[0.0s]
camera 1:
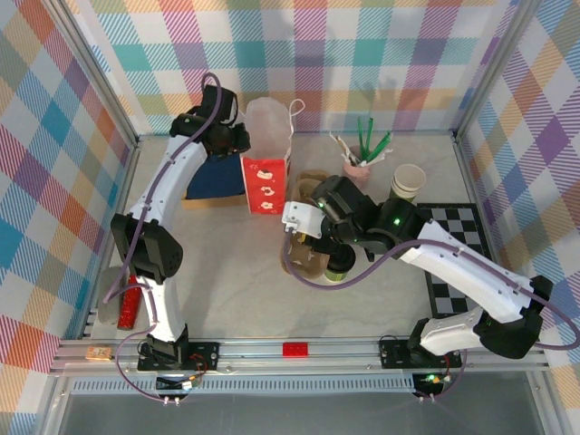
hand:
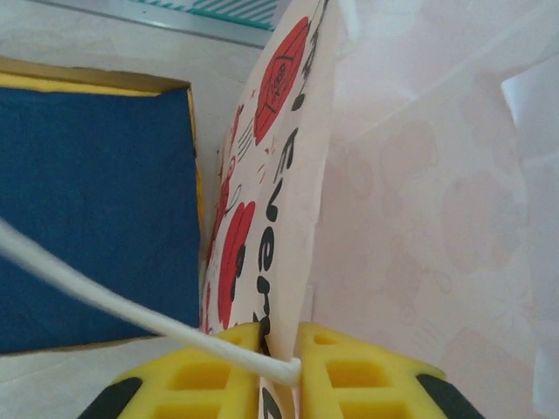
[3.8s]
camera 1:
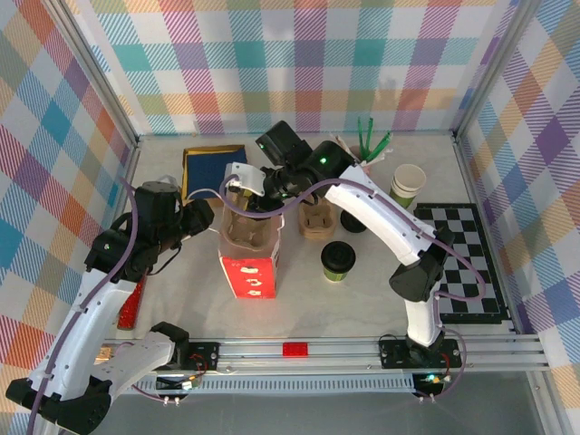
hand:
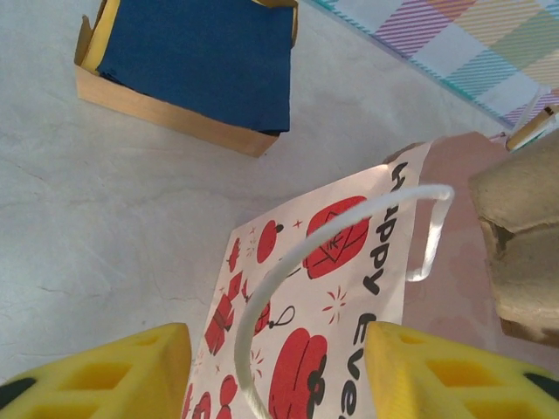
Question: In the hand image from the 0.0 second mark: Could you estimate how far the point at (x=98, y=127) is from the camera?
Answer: The depth is 28.2 centimetres.

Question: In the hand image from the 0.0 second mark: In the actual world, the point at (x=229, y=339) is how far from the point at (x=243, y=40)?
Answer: Roughly 37.3 centimetres in a straight line.

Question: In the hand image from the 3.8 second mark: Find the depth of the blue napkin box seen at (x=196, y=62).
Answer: That's 37.9 centimetres.

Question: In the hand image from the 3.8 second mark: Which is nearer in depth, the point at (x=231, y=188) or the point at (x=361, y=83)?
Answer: That would be the point at (x=231, y=188).

